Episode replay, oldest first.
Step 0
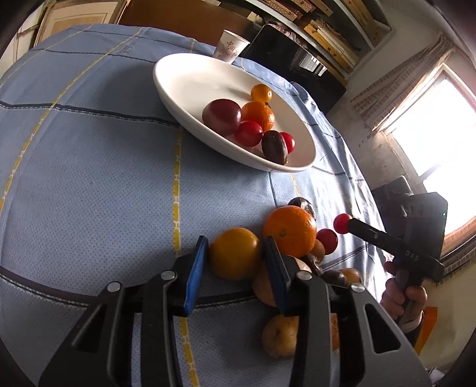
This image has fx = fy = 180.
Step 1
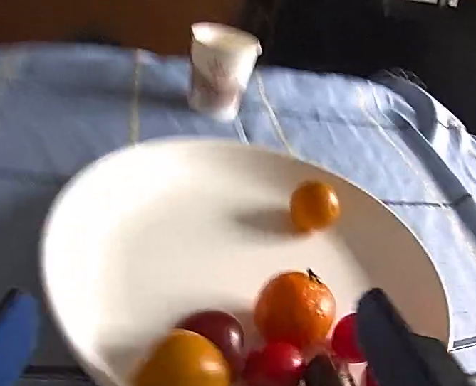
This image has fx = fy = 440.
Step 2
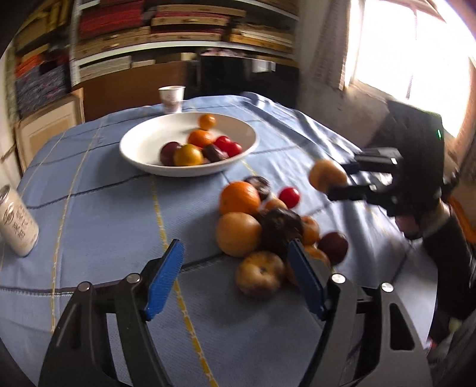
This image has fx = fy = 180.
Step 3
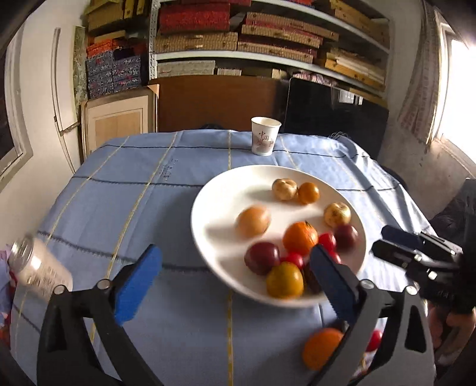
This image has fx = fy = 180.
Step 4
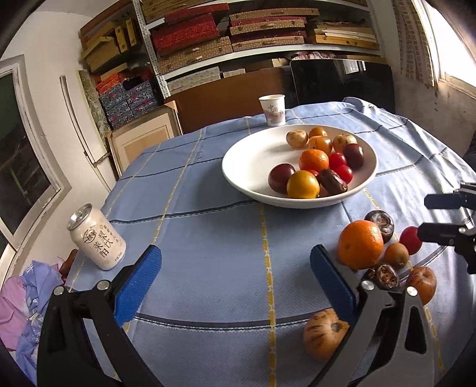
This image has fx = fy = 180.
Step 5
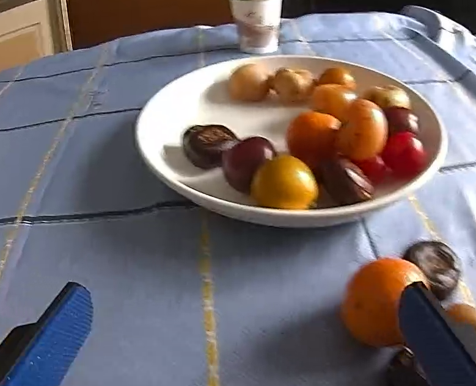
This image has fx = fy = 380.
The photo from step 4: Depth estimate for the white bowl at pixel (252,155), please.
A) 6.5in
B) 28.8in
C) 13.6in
C
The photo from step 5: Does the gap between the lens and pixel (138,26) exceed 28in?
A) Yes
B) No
A
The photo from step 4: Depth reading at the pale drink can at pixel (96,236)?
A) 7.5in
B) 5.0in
A
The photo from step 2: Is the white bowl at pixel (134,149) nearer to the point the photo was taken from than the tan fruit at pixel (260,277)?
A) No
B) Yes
A
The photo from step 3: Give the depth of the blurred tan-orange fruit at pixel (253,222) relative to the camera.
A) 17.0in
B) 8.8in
B
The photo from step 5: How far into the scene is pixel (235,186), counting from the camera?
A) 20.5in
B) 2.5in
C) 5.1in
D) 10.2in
D
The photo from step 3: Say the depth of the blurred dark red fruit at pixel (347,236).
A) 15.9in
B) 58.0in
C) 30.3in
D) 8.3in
D
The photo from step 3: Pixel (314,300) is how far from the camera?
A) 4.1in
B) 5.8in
B
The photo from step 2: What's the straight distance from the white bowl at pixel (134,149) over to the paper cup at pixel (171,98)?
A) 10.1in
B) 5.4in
A
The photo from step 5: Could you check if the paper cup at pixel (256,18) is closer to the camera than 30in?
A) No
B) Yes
B
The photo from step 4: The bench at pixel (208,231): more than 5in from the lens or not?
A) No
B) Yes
B
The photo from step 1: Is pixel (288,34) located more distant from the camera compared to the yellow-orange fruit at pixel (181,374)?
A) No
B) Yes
B
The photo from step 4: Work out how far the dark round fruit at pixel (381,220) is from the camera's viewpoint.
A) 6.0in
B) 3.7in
A
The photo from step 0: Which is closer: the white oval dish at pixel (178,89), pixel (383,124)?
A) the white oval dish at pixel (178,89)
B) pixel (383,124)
A
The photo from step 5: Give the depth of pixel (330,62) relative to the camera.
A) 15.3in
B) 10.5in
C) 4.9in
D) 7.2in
A
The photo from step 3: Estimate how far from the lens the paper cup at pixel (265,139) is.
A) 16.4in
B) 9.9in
A
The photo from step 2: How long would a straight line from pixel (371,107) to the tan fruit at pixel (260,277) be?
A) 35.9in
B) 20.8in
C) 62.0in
C
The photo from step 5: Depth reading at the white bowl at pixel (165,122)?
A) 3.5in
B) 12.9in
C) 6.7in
B
